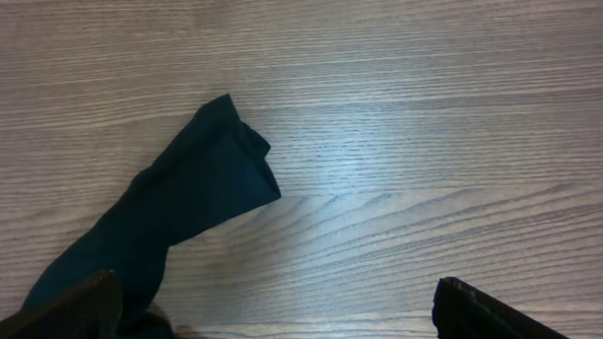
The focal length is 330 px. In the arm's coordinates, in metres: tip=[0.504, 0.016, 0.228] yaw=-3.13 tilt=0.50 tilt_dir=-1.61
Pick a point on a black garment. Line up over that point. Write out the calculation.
Black garment: at (207, 182)
Going straight down, the gripper lands at: (271, 216)
Gap right in the picture ≈ -0.054 m
Gap up in the picture ≈ 0.033 m
Picture right, in the arm's axes = (cos(yaw), sin(yaw)) = (cos(-3.13), sin(-3.13)) = (-1.000, -0.012)
Picture up, in the arm's axes = (-sin(yaw), cos(yaw)) = (0.012, -1.000)
Move = gap right × picture right + gap up × picture up = -0.054 × (-1.000, -0.012) + 0.033 × (0.012, -1.000) = (0.054, -0.032) m
Target = tip + move = (0.504, 0.016) + (0.054, -0.032) = (0.558, -0.016) m
Distance to move = √(0.054² + (-0.032)²) = 0.063 m
Lined up already (within 0.02 m)? 0.063 ≥ 0.02, so no
